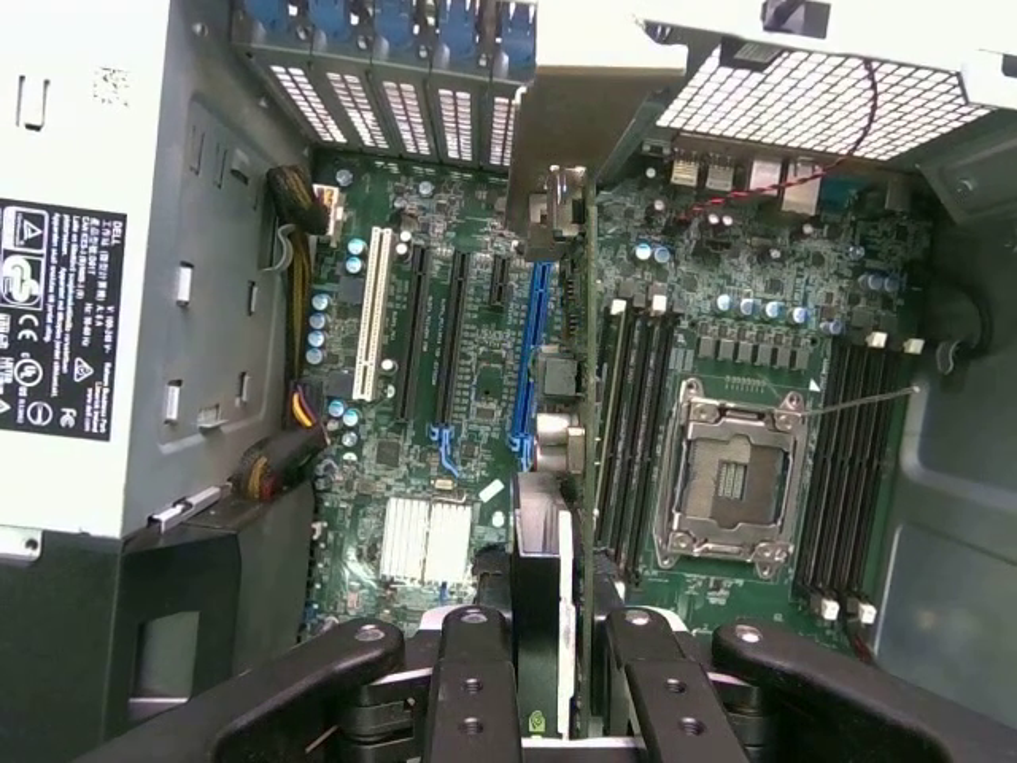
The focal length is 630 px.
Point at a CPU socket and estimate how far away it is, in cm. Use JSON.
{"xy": [733, 461], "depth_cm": 33.1}
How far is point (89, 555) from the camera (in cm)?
17.8
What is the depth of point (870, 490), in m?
0.334
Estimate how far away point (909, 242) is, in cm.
33.1
